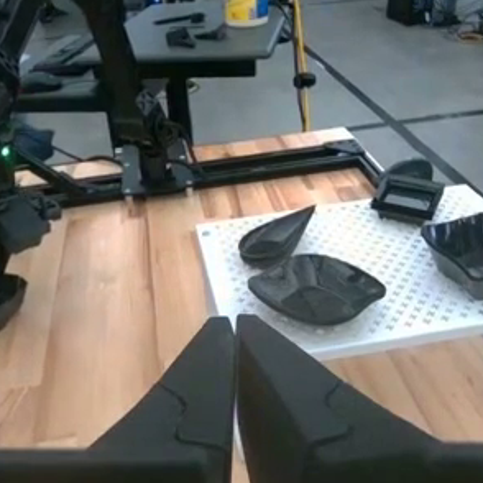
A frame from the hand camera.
Between the white perforated board at [427, 311] and the image centre, which has the larger pixel x-coordinate, the centre or the object?
the object

Which side of the white perforated board at [427, 311] do I nudge, right or left, so it ends up closer to the middle of the image?
right

Which way must the camera pan, left or right, for the glossy black teardrop plate at [314, 289] to leave the frame without ever passing the middle?
left

